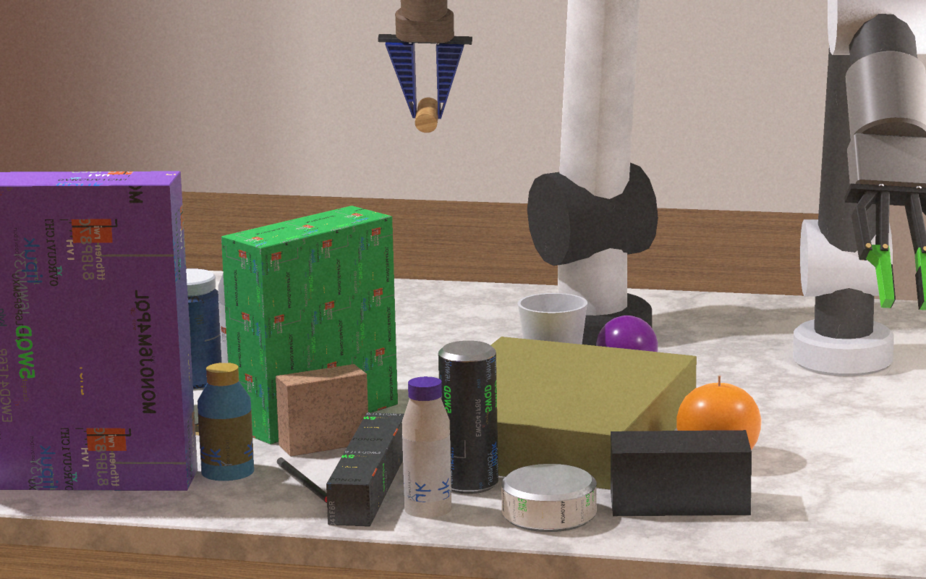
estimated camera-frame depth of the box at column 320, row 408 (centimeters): 219
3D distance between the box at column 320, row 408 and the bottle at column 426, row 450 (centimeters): 21
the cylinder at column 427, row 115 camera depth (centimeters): 285
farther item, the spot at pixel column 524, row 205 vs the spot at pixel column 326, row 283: spot at pixel column 524, row 205
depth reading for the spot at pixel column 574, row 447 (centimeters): 209
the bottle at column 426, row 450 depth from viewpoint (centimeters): 201
